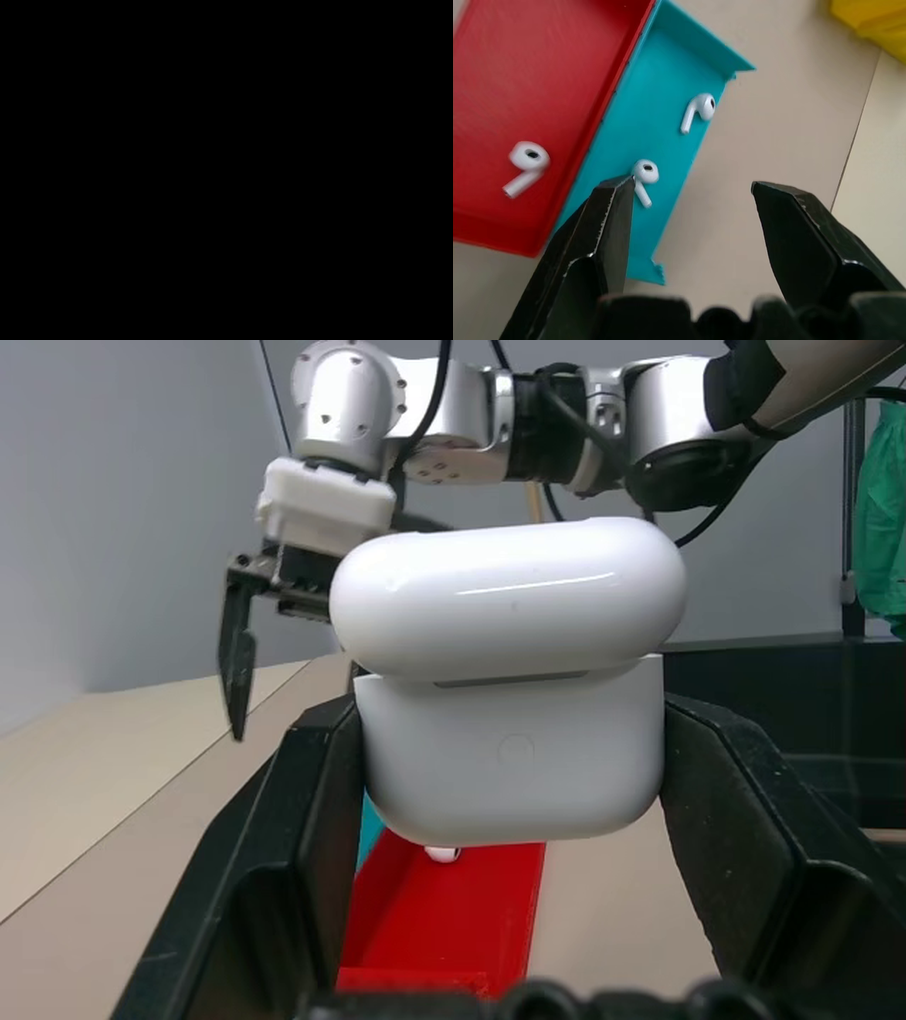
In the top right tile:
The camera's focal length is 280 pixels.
**Question:** How much farther away does the point at (486, 172) sit than the point at (600, 243)?
**Answer:** 7.4 centimeters

**Question:** Is the point at (471, 187) nearer to the point the photo was taken from than the earbuds @ (705, 106)?
**Answer:** Yes

**Question:** Camera-to-point at (560, 78) range?
**Answer:** 14.5 centimeters

